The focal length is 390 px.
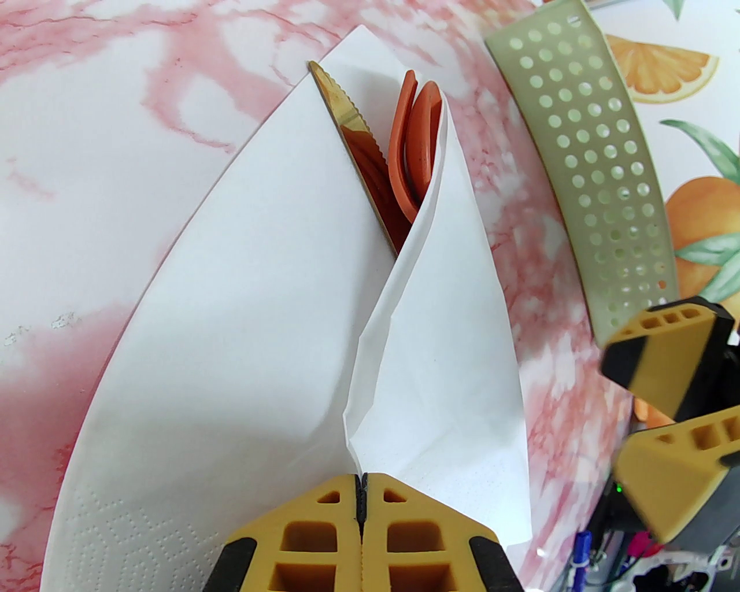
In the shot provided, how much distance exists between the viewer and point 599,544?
0.286 metres

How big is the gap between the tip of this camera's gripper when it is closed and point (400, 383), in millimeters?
32

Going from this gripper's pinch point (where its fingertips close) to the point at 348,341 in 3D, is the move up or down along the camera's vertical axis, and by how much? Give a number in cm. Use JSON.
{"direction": "up", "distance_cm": 3.4}

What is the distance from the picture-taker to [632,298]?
241mm

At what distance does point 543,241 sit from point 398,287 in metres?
0.148

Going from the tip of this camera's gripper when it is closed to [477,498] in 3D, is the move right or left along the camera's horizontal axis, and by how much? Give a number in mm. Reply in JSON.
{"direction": "right", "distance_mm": 49}

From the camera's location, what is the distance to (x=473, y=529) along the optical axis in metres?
0.063

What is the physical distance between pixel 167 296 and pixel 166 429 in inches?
1.07

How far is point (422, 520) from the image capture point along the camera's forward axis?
0.223 ft

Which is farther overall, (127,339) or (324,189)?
(324,189)

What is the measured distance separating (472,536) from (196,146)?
10.1cm

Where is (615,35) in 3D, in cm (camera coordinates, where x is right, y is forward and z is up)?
(47.1, 45.4, 48.3)

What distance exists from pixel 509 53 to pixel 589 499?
1.268ft

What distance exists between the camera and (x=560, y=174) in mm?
235

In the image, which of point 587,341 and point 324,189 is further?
point 587,341

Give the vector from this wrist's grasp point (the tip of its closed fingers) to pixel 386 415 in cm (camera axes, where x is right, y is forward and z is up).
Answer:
(1.2, 1.4, 1.3)

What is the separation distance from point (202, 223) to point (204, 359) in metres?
0.029

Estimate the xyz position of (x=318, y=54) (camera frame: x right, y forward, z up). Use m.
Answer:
(-0.014, 0.108, 0.079)

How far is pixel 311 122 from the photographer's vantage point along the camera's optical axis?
4.07 inches

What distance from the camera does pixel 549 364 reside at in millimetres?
205

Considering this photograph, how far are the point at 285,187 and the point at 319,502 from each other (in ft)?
0.247

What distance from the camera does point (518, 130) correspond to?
0.717 feet

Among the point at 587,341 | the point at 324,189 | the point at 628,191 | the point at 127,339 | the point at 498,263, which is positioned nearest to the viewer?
the point at 127,339

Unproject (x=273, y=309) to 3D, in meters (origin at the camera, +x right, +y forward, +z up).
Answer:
(-0.020, 0.090, -0.003)

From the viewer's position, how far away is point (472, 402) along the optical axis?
0.411 feet

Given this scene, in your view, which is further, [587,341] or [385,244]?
[587,341]

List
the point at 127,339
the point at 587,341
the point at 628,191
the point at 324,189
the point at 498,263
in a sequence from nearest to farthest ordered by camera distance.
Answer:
the point at 127,339 < the point at 324,189 < the point at 498,263 < the point at 628,191 < the point at 587,341
